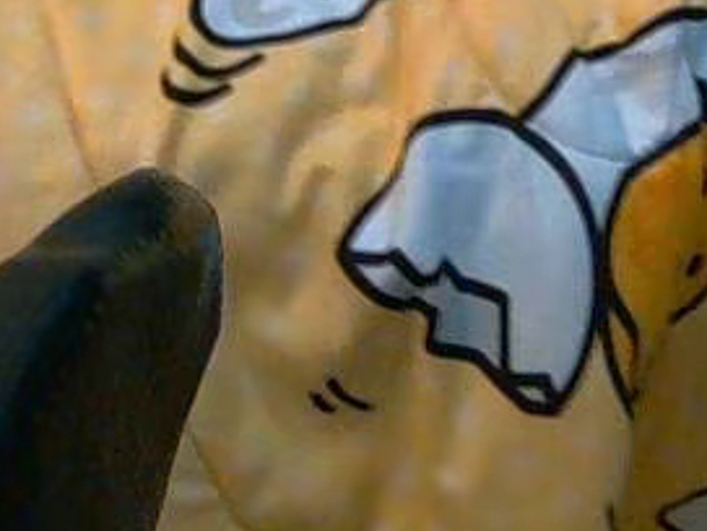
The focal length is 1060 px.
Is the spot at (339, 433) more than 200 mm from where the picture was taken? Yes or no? yes
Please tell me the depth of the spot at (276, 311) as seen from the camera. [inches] 15.4 in
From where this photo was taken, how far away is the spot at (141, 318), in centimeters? 8.5 cm
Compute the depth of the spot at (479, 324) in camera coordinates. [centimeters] 39.0 cm
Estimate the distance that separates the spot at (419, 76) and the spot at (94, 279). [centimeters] 32.1 cm
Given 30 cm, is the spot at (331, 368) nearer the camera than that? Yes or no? no
